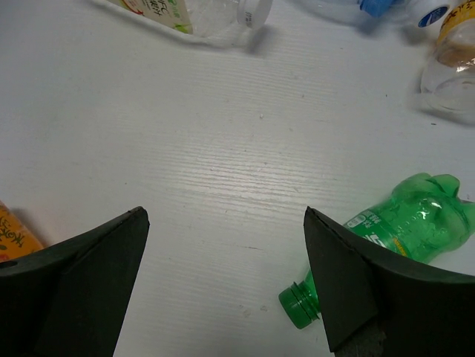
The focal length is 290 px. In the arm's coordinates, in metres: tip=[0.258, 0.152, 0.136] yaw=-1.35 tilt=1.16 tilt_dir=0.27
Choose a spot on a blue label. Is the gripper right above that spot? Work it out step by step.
Blue label: pixel (434, 15)
Where the gripper would land: (244, 236)
Offset right in the image: about 0.180 m
Offset up in the image: about 0.199 m
Image right, in the arm's axes = (cos(yaw), sin(yaw)) = (cos(-1.35), sin(-1.35)) = (0.219, -0.976)
Image up, in the arm's axes = (-sin(yaw), cos(yaw)) = (0.976, 0.219)
Move = offset right * image right + offset up * image up = 0.180 * (0.219, -0.976) + 0.199 * (0.976, 0.219) = (0.234, -0.132) m
Target = tip + move = (0.258, 0.152) + (0.234, -0.132) = (0.492, 0.020) m
Distance to move = sqrt(0.234^2 + (-0.132)^2) = 0.269 m
Lined up (within 0.02 m)? 0.269 >= 0.02, so no
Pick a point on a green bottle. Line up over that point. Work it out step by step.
Green bottle: pixel (423, 222)
Where the gripper would land: (244, 236)
Offset right in the image: about 0.135 m
Offset up in the image: about 0.005 m
Image right, in the arm's axes = (cos(yaw), sin(yaw)) = (cos(-1.35), sin(-1.35)) = (0.219, -0.976)
Image up, in the arm's axes = (-sin(yaw), cos(yaw)) = (0.976, 0.219)
Move = offset right * image right + offset up * image up = 0.135 * (0.219, -0.976) + 0.005 * (0.976, 0.219) = (0.034, -0.131) m
Target = tip + move = (0.258, 0.152) + (0.034, -0.131) = (0.292, 0.021) m
Distance to move = sqrt(0.034^2 + (-0.131)^2) = 0.135 m
Lined up before the move (within 0.02 m)? 0.135 >= 0.02, so no
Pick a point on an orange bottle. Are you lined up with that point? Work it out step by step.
Orange bottle: pixel (18, 243)
Where the gripper would land: (244, 236)
Offset right in the image: about -0.191 m
Offset up in the image: about -0.009 m
Image right, in the arm's axes = (cos(yaw), sin(yaw)) = (cos(-1.35), sin(-1.35)) = (0.219, -0.976)
Image up, in the arm's axes = (-sin(yaw), cos(yaw)) = (0.976, 0.219)
Move = offset right * image right + offset up * image up = -0.191 * (0.219, -0.976) + (-0.009) * (0.976, 0.219) = (-0.051, 0.184) m
Target = tip + move = (0.258, 0.152) + (-0.051, 0.184) = (0.207, 0.336) m
Distance to move = sqrt((-0.051)^2 + 0.184^2) = 0.191 m
Lined up (within 0.02 m)? 0.191 >= 0.02, so no
